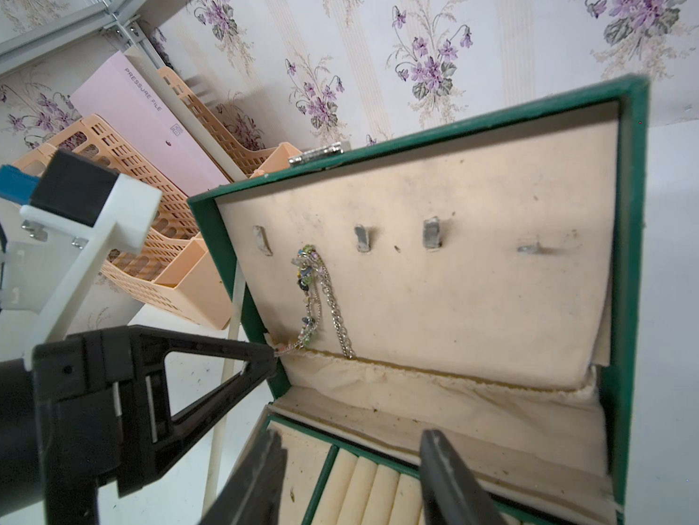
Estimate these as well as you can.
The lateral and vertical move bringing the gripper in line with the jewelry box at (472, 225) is 5.7 cm to the right and 3.9 cm up.
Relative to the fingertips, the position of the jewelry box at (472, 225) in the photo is higher.
